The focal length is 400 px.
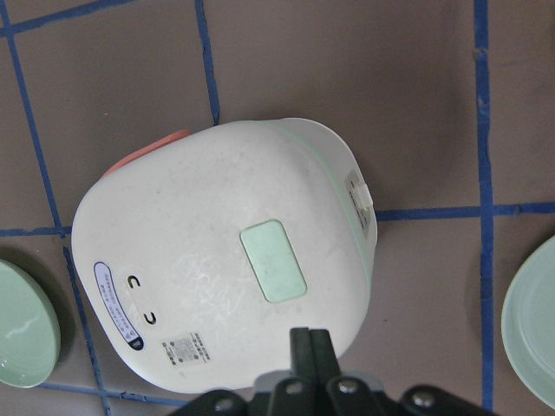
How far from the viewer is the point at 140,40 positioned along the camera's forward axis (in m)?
0.408

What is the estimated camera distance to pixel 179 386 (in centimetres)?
26.3

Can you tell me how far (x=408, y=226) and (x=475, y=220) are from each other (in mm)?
58

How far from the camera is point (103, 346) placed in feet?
1.761

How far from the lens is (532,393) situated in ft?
1.247

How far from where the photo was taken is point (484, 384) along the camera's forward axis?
15.43 inches

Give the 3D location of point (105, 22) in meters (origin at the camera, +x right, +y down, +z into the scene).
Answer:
(-0.184, -0.190, 0.415)

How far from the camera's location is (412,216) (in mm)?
372

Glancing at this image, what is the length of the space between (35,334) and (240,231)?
508 millimetres

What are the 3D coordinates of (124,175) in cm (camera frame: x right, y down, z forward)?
(-9.5, -1.8, 24.1)

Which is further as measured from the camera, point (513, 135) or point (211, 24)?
point (211, 24)

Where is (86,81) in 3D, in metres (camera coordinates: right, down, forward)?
(-0.216, -0.136, 0.440)

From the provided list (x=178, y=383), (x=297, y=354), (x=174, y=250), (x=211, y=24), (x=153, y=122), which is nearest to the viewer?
(x=297, y=354)

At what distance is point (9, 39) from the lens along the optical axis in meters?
0.456

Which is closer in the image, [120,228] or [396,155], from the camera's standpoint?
[120,228]

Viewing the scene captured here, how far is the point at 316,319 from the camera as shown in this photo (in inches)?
8.69

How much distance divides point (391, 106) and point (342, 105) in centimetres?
4.4

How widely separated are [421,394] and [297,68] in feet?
1.042

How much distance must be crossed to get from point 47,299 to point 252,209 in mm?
445

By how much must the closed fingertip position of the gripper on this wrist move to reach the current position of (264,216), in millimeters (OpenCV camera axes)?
(-20, -54, 52)

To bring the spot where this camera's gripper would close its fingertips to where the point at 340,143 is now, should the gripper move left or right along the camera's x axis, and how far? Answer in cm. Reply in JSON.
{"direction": "right", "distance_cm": 3.6}

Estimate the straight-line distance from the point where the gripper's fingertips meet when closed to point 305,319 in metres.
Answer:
0.062

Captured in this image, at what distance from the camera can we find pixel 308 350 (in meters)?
0.138

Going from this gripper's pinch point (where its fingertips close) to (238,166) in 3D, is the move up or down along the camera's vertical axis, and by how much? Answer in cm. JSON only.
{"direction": "up", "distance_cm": 8.0}

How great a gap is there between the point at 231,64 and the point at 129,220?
0.695 ft

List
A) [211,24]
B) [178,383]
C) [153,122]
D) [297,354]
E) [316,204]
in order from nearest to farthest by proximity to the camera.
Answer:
[297,354] < [316,204] < [178,383] < [211,24] < [153,122]

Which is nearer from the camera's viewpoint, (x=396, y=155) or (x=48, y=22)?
(x=396, y=155)
